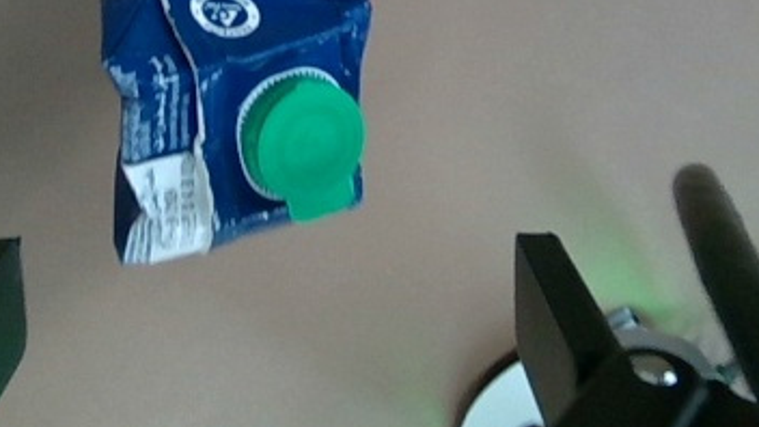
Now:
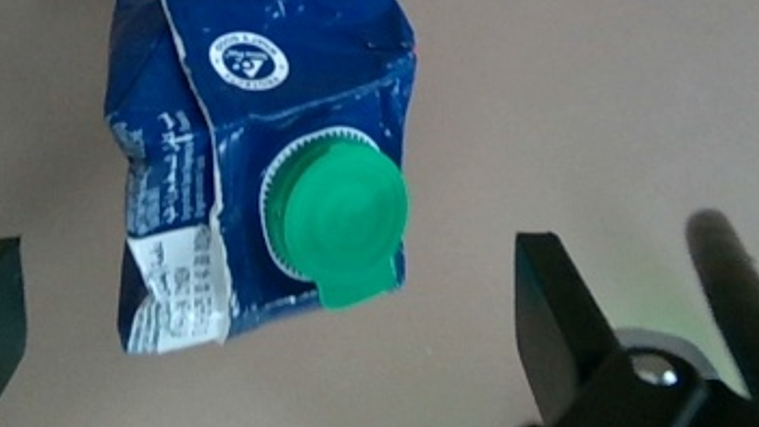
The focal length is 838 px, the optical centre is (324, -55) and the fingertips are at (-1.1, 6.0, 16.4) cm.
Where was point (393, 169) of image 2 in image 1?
[352, 103]
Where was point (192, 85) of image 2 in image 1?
[177, 33]
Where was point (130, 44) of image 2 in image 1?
out of view
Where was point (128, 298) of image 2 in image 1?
[123, 216]
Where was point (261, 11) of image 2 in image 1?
out of view
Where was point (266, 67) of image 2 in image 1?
[240, 17]
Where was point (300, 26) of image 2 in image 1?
out of view
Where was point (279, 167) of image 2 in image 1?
[253, 103]
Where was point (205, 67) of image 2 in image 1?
[187, 18]
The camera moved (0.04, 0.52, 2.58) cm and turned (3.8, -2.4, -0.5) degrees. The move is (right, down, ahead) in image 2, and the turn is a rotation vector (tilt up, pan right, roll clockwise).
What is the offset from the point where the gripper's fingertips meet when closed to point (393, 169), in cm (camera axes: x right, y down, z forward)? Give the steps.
In image 1: (352, 103)
Lens distortion: small
Without the rotation = (352, 103) rotated by (-3.8, 2.4, 0.5) degrees = (386, 162)
Disparity in x = 386 - 393 = -7 px, too small to triangulate
Depth by eye: about 18.4 cm
Right of the camera = (x - centre x) * depth / focal length = (393 - 324) * 18.4 / 838 = 1.5 cm
Down from the camera = (y - centre y) * depth / focal length = (169 - (-55)) * 18.4 / 838 = 4.9 cm
From the fingertips = (right, down, depth) - fingertips = (1.5, 4.9, 18.4) - (-1.1, 6.0, 16.4) = (2.6, -1.1, 2.0) cm
Is that point where the fingertips would close? no
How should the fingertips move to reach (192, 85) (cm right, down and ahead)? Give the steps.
In image 1: (177, 33)
Lens distortion: small
Without the rotation = (177, 33) rotated by (-3.8, 2.4, 0.5) degrees = (211, 88)
Disparity in x = 211 - 192 = 19 px
Pixels from centre = 211 - 324 = -113 px
Depth = (focal length * move right - pixels from centre * move ahead) / disparity = (838 * 0.04 - (-113) * 2.58) / 19 = (33.52 - (-291.54)) / 19 = 325.06 / 19 = 17.1 cm
Right of the camera = (x - centre x) * depth / focal length = (192 - 324) * 17.1 / 838 = -2.7 cm
Down from the camera = (y - centre y) * depth / focal length = (85 - (-55)) * 17.1 / 838 = 2.9 cm
From the fingertips = (right, down, depth) - fingertips = (-2.7, 2.9, 17.1) - (-1.1, 6.0, 16.4) = (-1.6, -3.1, 0.7) cm
Is that point where the fingertips would close? no
